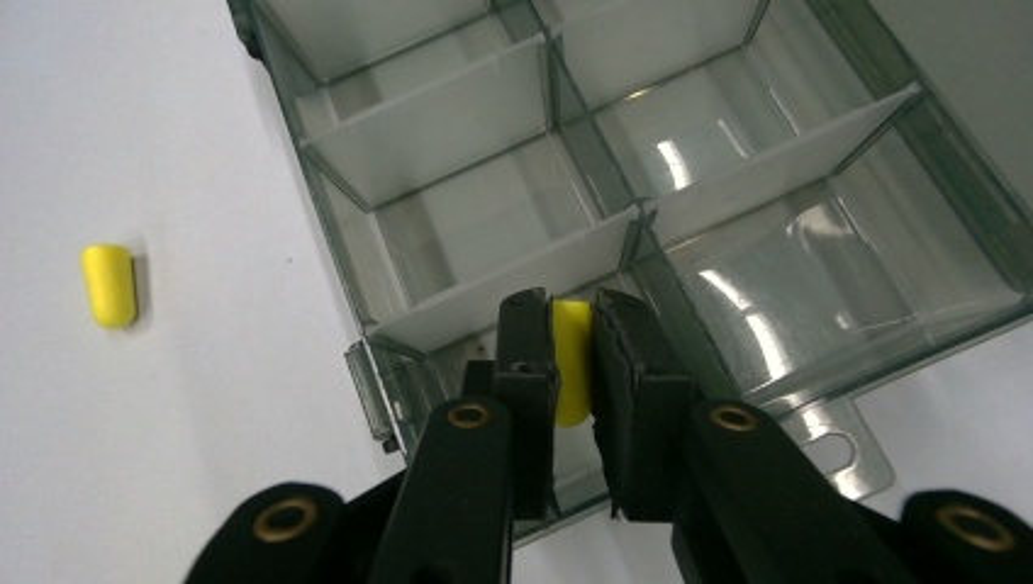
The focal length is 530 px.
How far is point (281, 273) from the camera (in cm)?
16.2
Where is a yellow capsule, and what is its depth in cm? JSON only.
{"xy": [105, 259], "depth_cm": 15.8}
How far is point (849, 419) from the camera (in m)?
0.135
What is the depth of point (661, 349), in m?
0.075
